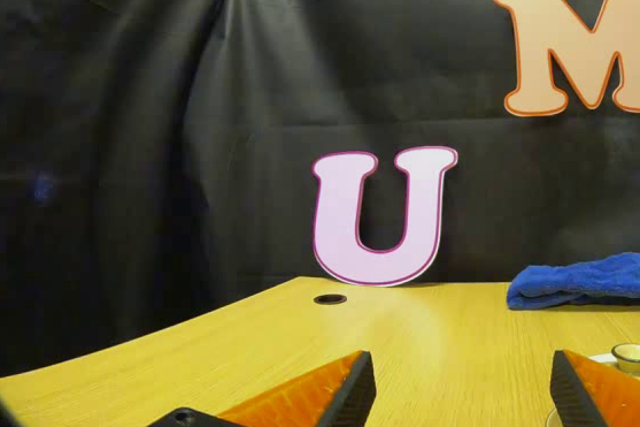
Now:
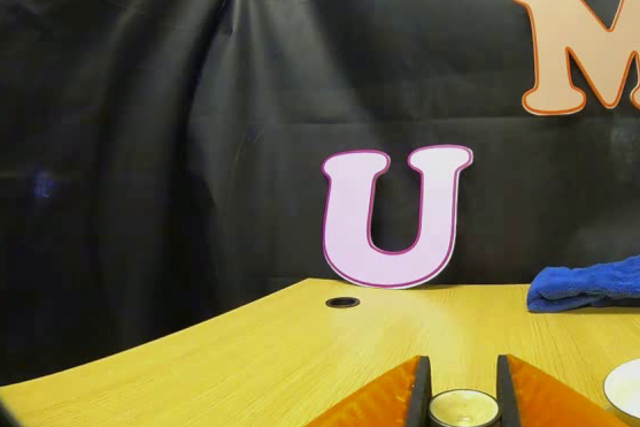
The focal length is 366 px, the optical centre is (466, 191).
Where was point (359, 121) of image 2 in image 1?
[347, 123]
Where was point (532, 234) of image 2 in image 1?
[516, 233]
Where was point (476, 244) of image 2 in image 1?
[461, 243]
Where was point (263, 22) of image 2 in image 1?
[255, 26]
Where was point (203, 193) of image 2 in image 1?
[198, 195]
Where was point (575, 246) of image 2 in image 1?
[558, 246]
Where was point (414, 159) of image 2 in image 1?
[400, 160]
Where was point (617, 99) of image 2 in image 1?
[599, 100]
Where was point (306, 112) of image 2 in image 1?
[296, 114]
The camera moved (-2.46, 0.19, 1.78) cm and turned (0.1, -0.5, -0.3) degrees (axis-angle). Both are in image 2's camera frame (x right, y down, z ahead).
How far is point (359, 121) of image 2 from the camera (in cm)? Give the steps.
In image 1: (347, 123)
Lens distortion: too large to triangulate
Estimated depth ≈ 78.3 cm
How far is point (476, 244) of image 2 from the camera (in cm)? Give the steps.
In image 1: (461, 243)
Lens distortion: too large to triangulate
Estimated depth ≈ 74.3 cm
